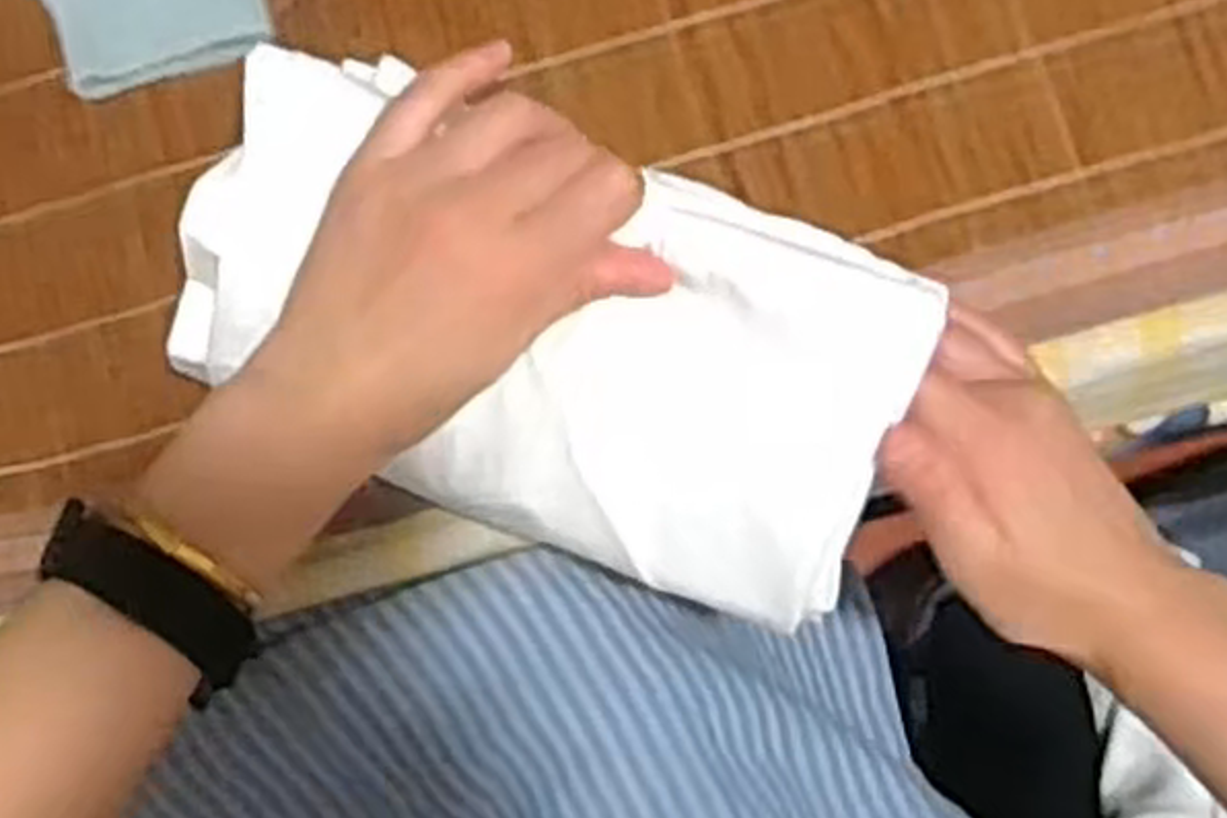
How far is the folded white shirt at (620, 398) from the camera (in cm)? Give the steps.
Edges: (188, 192), (871, 467)
True size ≈ 23.3 cm
Size in the image = √((871 − 188)² + (467 − 192)²) = 736 px
Focal length ≈ 1470 px
Depth = focal length × true size / size in the image = 1470 × 23.3 / 736 = 46.5 cm
